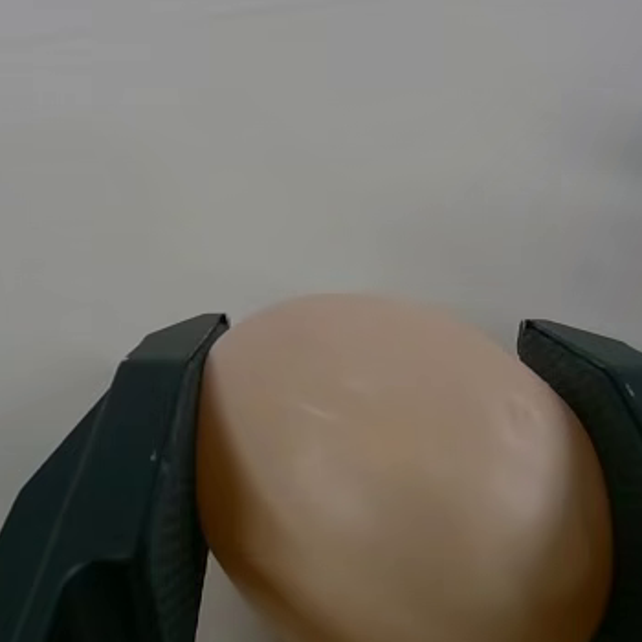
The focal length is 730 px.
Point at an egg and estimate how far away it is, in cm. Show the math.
Position in the image: (402, 496)
Edge pixels: (199, 500), (608, 500)
Size in pixels = 608 − 199 = 409 px
True size ≈ 4.1 cm
Distance = focal length × true size ÷ size in pixels = 730 × 4.1 ÷ 409 = 7.3 cm
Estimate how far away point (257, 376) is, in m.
0.08
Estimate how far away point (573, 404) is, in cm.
8.2
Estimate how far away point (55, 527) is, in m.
0.06
